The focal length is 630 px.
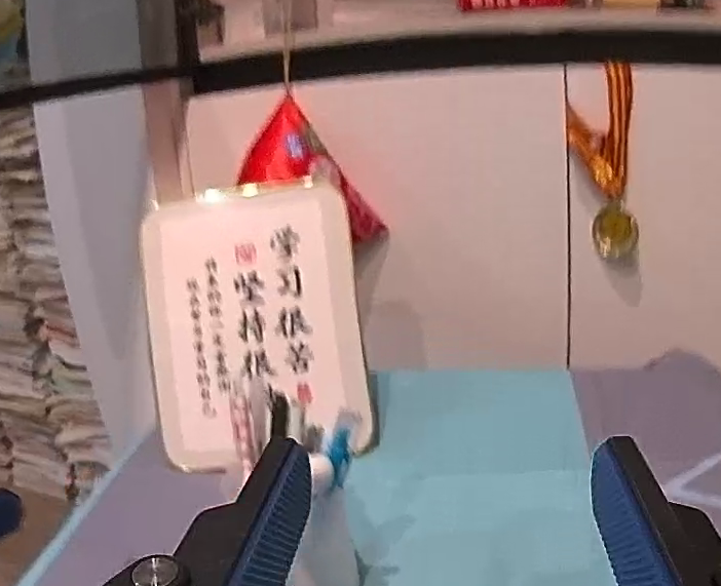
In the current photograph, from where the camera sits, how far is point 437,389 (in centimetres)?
63.5

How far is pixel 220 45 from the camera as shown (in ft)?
2.708

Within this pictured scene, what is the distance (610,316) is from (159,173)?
0.636m

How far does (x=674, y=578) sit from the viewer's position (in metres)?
0.071

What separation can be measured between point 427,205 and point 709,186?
1.160 ft

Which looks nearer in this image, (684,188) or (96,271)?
(684,188)

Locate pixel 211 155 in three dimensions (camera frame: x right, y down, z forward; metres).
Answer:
(-0.213, -0.191, 0.860)

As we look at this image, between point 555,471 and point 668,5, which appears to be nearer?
point 555,471

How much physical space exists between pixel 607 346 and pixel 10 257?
108.0 cm

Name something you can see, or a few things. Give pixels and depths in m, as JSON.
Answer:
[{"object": "cup", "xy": [329, 560], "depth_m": 0.366}]

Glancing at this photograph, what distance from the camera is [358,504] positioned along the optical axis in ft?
1.574

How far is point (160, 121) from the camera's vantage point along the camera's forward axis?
0.827 m

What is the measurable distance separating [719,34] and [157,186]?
0.758 meters

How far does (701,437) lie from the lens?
0.481 metres

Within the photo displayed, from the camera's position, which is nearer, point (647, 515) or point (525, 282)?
point (647, 515)

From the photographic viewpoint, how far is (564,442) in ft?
1.697

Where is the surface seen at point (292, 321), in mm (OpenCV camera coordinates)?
(-60, 25, 550)

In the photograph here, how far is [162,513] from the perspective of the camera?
48.6 centimetres
